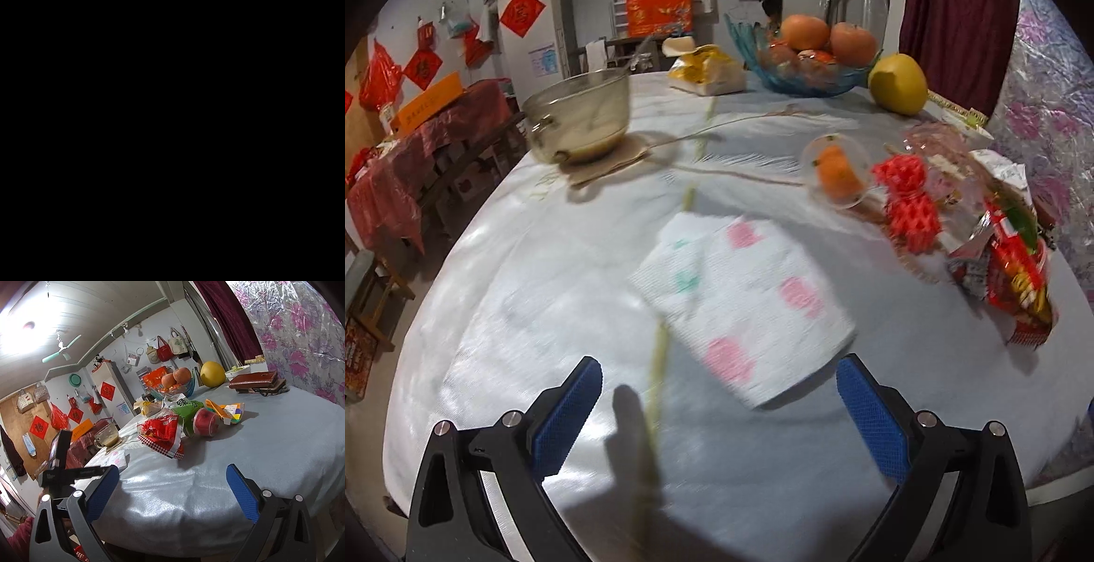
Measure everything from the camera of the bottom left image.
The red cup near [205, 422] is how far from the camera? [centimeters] approx. 22.7 centimeters
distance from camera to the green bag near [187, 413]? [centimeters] approx. 25.3 centimeters
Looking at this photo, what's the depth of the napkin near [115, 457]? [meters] approx. 0.371 meters
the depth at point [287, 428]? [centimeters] approx. 14.8 centimeters
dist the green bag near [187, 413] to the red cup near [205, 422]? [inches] approx. 1.7 inches
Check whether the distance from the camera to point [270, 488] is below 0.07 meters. nope
